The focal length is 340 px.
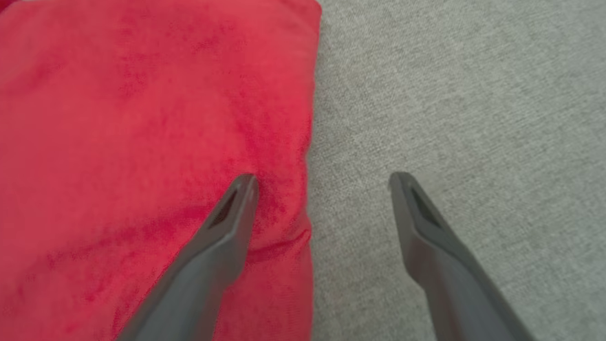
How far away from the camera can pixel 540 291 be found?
0.105m

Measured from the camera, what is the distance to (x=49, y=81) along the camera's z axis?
13.3 cm

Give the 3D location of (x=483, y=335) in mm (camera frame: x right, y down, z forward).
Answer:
(31, 29, 59)

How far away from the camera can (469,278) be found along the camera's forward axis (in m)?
0.067

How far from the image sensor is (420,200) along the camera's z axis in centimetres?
9.0

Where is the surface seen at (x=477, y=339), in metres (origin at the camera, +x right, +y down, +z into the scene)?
(0.030, 0.029, 0.058)

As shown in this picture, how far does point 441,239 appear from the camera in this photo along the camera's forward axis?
0.254 ft

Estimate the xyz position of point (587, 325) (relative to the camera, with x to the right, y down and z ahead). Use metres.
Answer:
(0.088, 0.048, 0.102)

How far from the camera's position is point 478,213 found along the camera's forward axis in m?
0.112

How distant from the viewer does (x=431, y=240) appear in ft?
0.254

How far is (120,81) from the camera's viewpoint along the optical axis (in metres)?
0.132

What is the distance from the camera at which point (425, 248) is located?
0.256 ft
